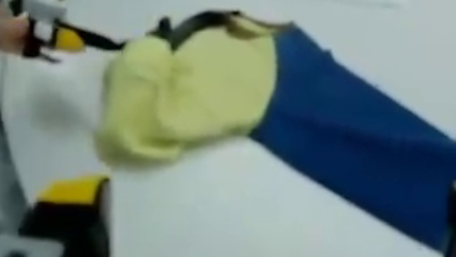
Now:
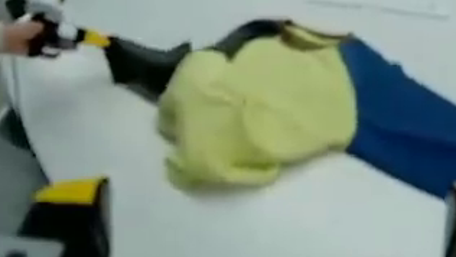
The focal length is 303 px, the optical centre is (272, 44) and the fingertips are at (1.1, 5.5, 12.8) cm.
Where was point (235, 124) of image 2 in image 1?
[151, 104]
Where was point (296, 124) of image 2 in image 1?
[209, 107]
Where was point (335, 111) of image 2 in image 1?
[249, 96]
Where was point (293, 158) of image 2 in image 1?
[198, 137]
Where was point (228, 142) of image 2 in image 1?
[143, 119]
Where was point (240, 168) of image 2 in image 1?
[150, 144]
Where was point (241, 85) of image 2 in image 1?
[173, 70]
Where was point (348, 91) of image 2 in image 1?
[271, 77]
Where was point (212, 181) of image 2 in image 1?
[126, 154]
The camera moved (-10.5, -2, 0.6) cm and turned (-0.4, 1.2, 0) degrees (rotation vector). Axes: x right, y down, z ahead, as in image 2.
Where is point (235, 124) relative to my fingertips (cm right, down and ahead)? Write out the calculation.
In image 1: (151, 104)
Lens distortion: too large to triangulate
Estimated depth ≈ 30.1 cm
Right of the camera ≈ -3.8 cm
Down from the camera ≈ 8.2 cm
Offset = (right, down, depth) - fingertips = (-3.8, 8.2, 30.1) - (1.1, 5.5, 12.8) = (-4.9, 2.7, 17.3) cm
Between the fingers? no
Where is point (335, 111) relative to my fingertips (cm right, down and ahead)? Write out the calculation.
In image 1: (249, 96)
Lens distortion: small
Corrected for the turn = (249, 96) rotated by (0.4, -1.2, 0) degrees = (243, 94)
Disparity in x = 243 - 335 = -92 px
Pixels from centre = 243 - 272 = -29 px
Depth = (focal length · move right - pixels from centre · move ahead) / disparity = (303 · (-10.5) - (-29) · 0.6) / (-92) = (-3181.5 - (-17.4)) / (-92) = -3164.1 / (-92) = 34.4 cm
Right of the camera ≈ 7.3 cm
Down from the camera ≈ 7.9 cm
Offset = (right, down, depth) - fingertips = (7.3, 7.9, 34.4) - (1.1, 5.5, 12.8) = (6.2, 2.4, 21.6) cm
Between the fingers? no
